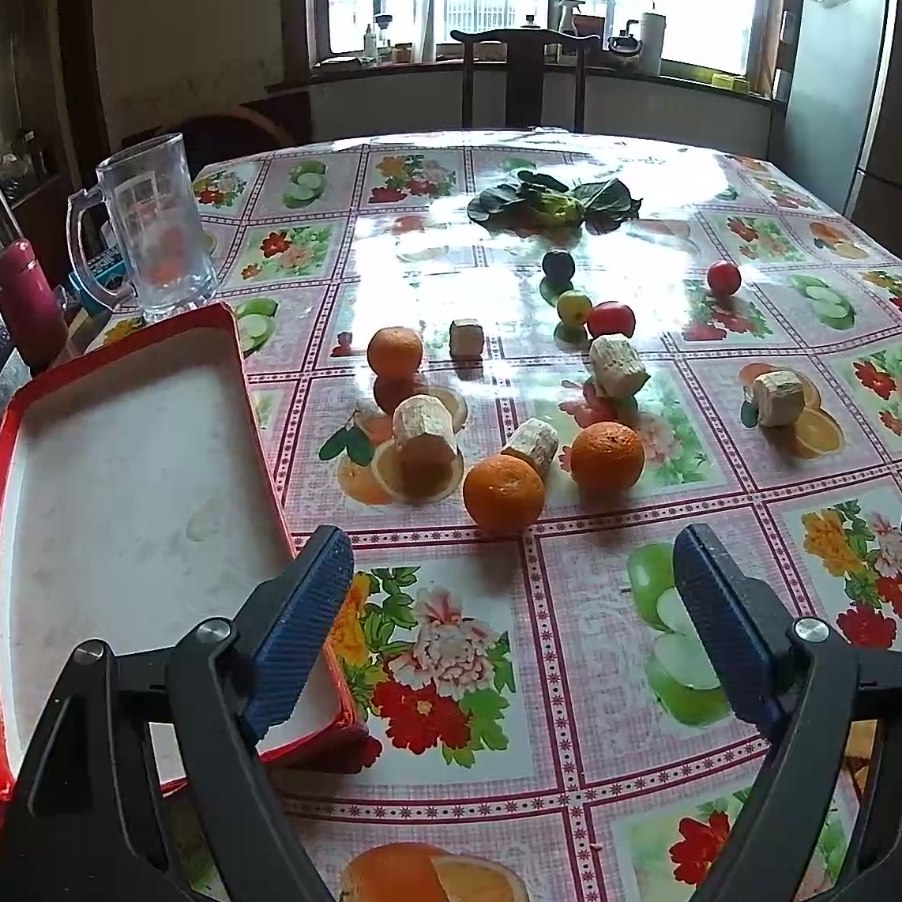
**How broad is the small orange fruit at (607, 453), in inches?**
1.4 inches

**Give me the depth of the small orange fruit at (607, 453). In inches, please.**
8.7 inches

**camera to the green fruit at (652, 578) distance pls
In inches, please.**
7.9 inches

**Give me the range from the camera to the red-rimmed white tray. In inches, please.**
8.0 inches

